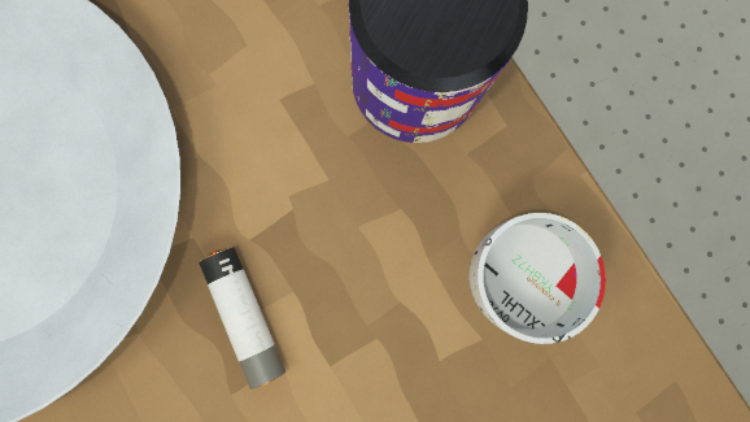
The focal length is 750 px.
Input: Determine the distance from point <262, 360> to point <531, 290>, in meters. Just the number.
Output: 0.134
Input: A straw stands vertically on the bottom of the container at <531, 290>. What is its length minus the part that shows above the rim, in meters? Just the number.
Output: 0.034
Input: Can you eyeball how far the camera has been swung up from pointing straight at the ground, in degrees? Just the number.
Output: 4
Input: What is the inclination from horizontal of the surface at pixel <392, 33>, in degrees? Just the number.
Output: 0
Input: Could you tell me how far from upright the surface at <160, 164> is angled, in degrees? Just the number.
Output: 53
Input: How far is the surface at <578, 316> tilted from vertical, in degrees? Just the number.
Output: 2
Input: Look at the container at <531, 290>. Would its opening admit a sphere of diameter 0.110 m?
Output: no
